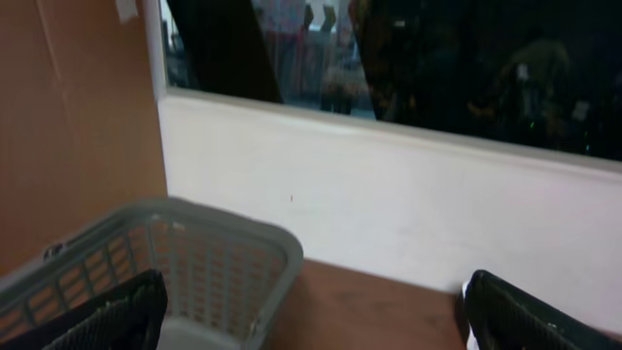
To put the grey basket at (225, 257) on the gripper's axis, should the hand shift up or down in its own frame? Down.
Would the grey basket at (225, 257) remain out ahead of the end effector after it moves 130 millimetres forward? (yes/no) Yes.
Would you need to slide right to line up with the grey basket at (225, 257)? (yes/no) No.
